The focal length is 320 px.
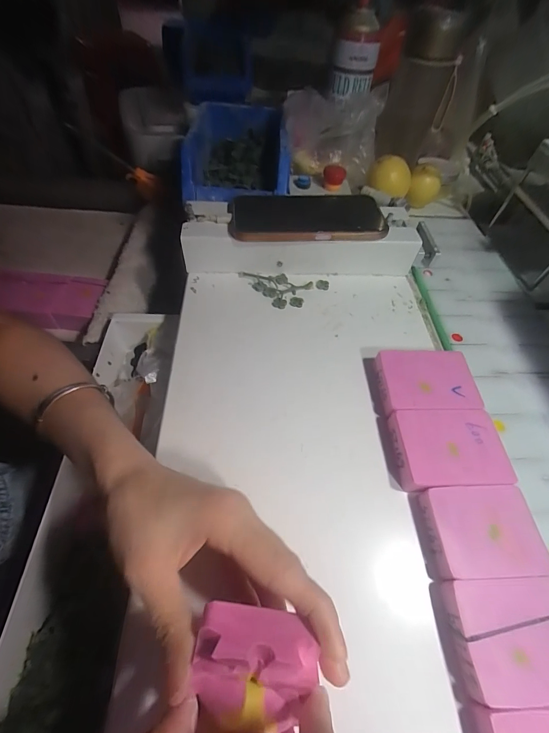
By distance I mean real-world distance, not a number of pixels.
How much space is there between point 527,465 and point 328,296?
0.749 feet

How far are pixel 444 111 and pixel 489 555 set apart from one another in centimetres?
50.9

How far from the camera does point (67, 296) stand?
1.476 feet

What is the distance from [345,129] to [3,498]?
1.770ft

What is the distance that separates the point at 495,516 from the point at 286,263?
289 mm

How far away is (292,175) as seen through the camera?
41.7cm

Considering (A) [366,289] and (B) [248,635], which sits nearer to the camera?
(B) [248,635]

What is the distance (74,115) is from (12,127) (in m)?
0.169

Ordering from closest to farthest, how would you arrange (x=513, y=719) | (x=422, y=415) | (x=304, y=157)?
(x=513, y=719), (x=422, y=415), (x=304, y=157)

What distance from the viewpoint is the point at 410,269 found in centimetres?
37.1

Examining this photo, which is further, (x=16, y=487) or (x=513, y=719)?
(x=16, y=487)

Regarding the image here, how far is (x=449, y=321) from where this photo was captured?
333 mm

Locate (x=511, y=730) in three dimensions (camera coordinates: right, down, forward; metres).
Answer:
(0.117, 0.180, 0.160)

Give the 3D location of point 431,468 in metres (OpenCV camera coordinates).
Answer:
(0.112, 0.073, 0.231)

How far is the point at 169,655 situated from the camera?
137 mm

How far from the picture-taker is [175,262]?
49.0cm

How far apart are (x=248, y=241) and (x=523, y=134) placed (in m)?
0.523

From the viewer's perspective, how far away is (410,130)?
44.4 centimetres

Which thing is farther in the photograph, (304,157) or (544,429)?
(304,157)

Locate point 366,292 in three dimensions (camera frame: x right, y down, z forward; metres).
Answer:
(0.103, -0.082, 0.359)

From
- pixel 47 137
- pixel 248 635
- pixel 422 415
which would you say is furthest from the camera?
pixel 47 137

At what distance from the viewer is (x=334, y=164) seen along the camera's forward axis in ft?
1.350

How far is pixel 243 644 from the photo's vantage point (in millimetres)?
132
